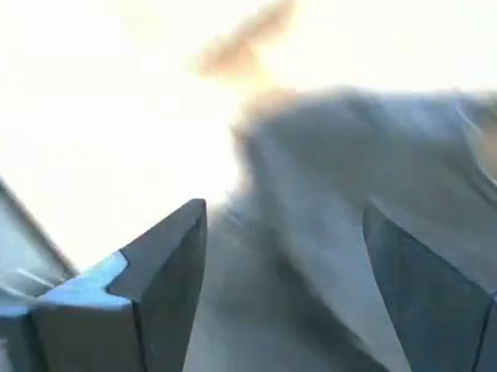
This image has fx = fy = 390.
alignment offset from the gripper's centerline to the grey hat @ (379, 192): 5 centimetres to the right, 3 centimetres down.
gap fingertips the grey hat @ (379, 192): 11 centimetres.
